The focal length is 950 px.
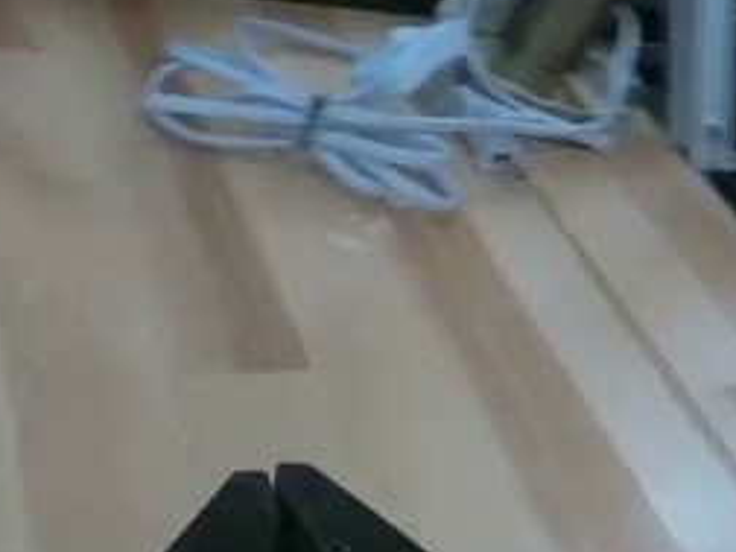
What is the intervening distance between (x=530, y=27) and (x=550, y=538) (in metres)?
0.25

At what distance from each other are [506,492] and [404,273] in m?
0.09

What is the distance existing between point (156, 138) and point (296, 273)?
0.07 metres

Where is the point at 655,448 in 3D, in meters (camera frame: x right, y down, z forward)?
(0.086, 0.054, 0.307)

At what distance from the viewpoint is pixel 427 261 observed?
0.33 metres

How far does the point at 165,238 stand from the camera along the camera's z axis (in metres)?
0.29

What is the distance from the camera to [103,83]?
1.122 feet

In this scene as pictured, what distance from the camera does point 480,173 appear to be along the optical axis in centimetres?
38.9

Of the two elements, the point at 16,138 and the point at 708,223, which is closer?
the point at 16,138

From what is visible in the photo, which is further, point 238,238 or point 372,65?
point 372,65

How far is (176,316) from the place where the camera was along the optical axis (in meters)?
0.27

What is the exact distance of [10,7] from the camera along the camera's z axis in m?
0.35

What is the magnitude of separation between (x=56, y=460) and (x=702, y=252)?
28.3cm

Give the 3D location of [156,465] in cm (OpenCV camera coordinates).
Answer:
(-5.3, 4.7, 22.9)

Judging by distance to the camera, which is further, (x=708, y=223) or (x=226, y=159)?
(x=708, y=223)

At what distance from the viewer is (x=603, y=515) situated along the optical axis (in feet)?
0.91

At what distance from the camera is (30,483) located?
0.21 m

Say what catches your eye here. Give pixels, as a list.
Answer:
- cord [349, 92]
